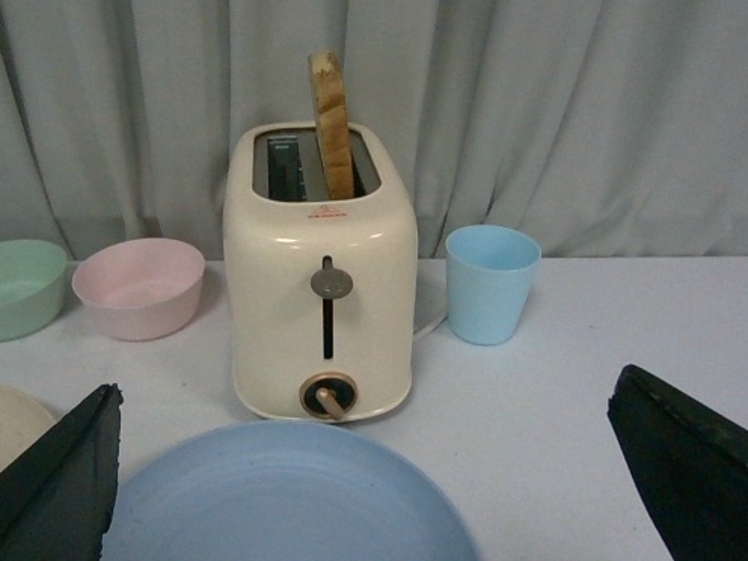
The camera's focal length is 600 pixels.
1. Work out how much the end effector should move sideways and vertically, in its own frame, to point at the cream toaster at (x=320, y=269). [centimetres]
To center the cream toaster at (x=320, y=269) on the tool axis, the gripper moves 0.7 centimetres right and 11.8 centimetres down.
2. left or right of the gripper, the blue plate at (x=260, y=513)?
The blue plate at (x=260, y=513)? left.
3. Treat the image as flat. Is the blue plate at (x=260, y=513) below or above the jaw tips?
The blue plate at (x=260, y=513) appears below the jaw tips in the image.
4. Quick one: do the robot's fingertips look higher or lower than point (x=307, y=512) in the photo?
In the photo, the robot's fingertips appear higher than point (x=307, y=512).
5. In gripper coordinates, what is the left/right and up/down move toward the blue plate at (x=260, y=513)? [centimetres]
Aligning the claw with the blue plate at (x=260, y=513) in gripper coordinates takes 2.9 centimetres left and 25.1 centimetres down.
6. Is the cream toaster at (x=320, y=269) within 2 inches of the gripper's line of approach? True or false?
False
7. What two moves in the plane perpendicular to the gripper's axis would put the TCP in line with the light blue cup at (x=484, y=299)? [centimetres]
To center the light blue cup at (x=484, y=299) on the tool axis, the gripper moves 14.4 centimetres right and 20.2 centimetres down.
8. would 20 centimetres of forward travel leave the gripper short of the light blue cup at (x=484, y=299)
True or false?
True
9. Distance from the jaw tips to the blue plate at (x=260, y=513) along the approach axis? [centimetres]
16.1 centimetres.
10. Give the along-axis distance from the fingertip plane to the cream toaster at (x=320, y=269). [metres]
Estimated 0.229 metres.
